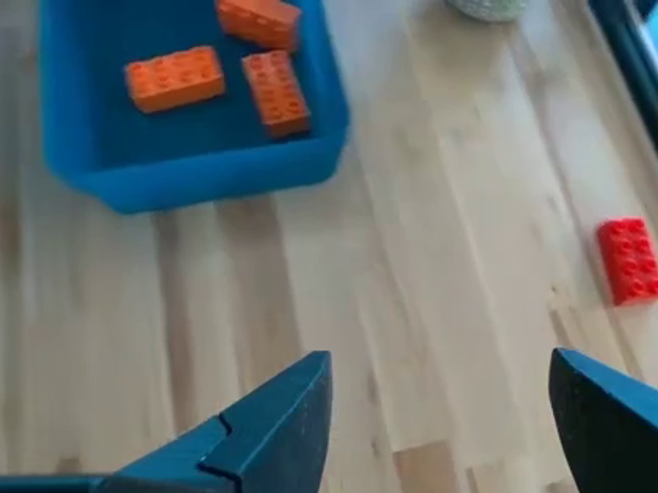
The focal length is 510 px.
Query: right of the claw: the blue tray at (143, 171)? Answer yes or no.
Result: no
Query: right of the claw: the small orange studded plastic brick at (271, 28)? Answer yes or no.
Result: no
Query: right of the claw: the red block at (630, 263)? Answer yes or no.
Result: yes
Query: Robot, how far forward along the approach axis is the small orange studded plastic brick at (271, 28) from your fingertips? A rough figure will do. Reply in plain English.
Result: Measured along the approach axis, the fingertips are short of the small orange studded plastic brick at (271, 28) by 0.35 m.
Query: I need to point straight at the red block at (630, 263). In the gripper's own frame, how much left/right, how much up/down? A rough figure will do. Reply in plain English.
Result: To center the red block at (630, 263) on the tool axis, the gripper moves 0.16 m right and 0.06 m down.
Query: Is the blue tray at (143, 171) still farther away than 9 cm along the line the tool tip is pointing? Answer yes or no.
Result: yes
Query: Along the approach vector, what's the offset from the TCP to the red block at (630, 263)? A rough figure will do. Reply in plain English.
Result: The forward distance from the fingertips along the gripper's axis to the red block at (630, 263) is 0.26 m.
